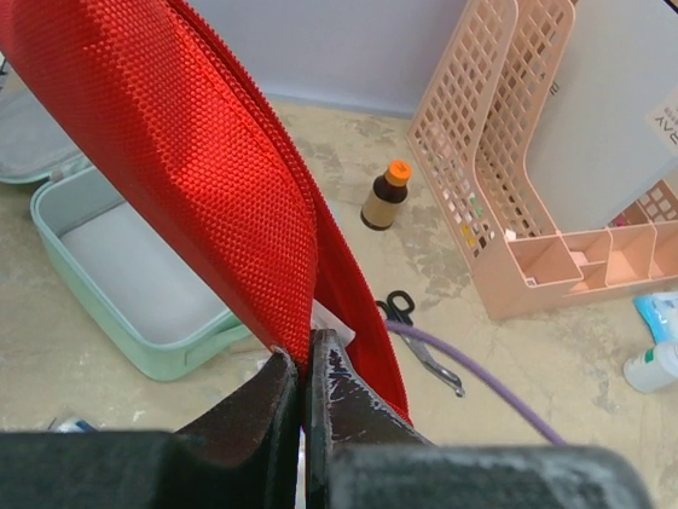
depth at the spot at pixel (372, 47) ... 29.0 inches
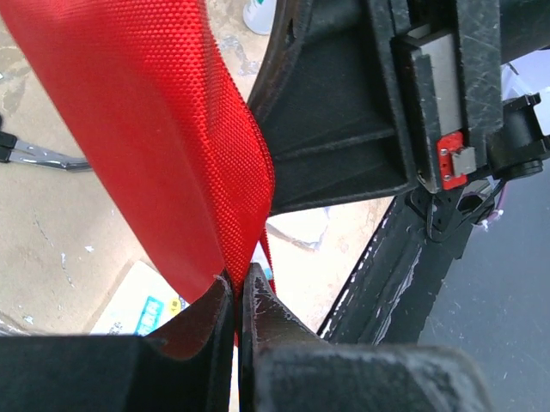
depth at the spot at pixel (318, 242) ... 16.5 inches
